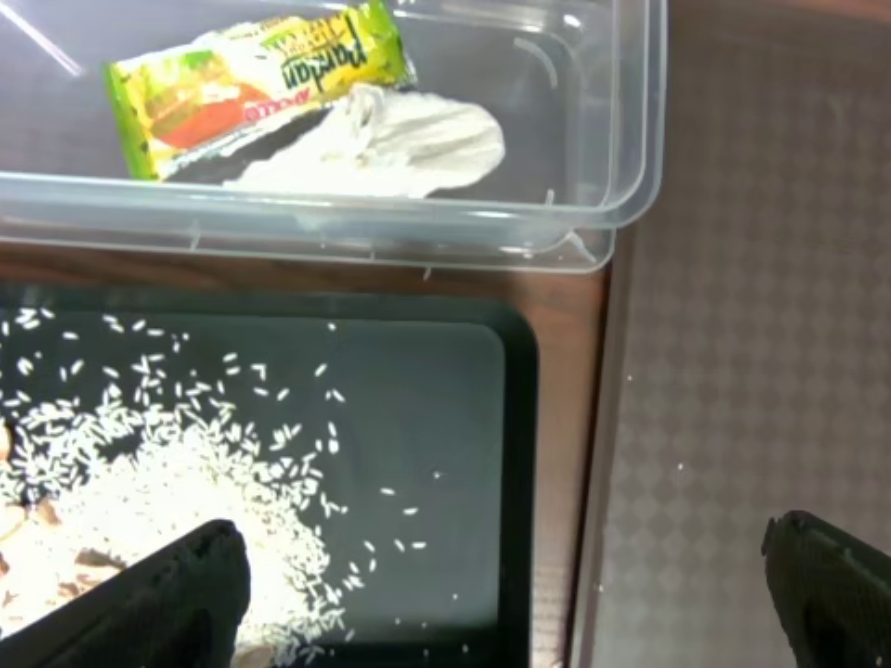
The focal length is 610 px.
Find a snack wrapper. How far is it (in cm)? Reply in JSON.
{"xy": [206, 93], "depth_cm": 27.2}
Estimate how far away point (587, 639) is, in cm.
30.2
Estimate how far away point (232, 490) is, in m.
0.285
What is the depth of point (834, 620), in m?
0.072
